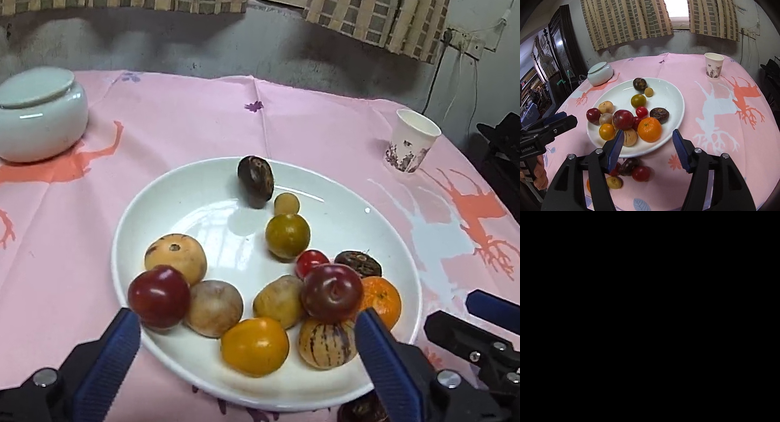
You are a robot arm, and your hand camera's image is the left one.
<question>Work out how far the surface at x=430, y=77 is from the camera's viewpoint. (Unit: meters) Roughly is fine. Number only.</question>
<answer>1.06</answer>
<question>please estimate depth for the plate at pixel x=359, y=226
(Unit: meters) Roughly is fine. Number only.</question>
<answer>0.33</answer>
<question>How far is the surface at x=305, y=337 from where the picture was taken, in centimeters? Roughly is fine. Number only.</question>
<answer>20</answer>
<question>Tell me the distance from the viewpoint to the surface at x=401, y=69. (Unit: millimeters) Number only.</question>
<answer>1042</answer>
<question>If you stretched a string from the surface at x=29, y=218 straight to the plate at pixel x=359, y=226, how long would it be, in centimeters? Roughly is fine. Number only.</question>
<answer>33</answer>
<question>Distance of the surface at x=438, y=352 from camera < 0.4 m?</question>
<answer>yes</answer>
